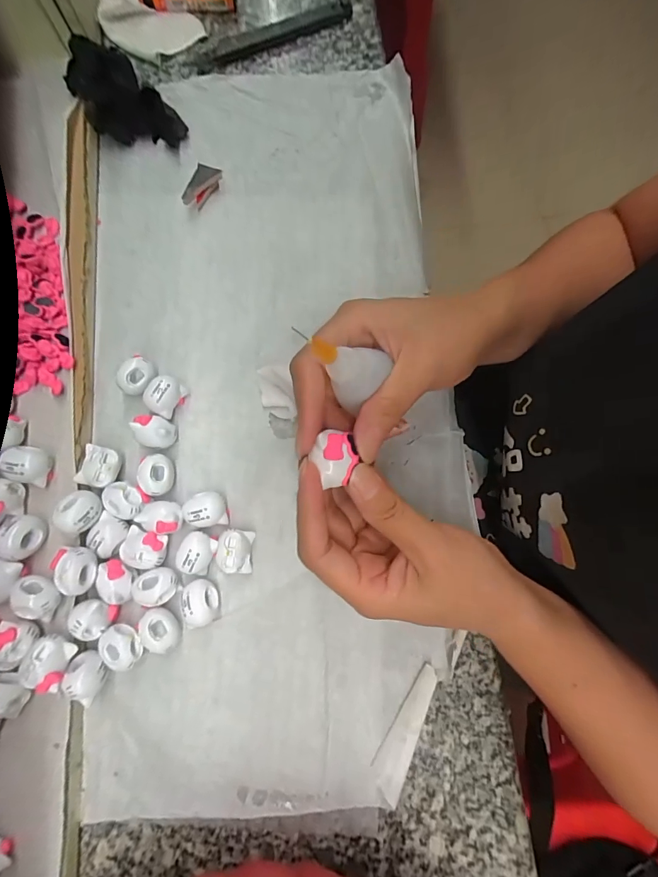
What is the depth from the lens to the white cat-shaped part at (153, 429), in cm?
25.3
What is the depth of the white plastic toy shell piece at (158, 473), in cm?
24.8
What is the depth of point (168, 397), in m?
0.247
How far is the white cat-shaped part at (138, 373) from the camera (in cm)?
25.9
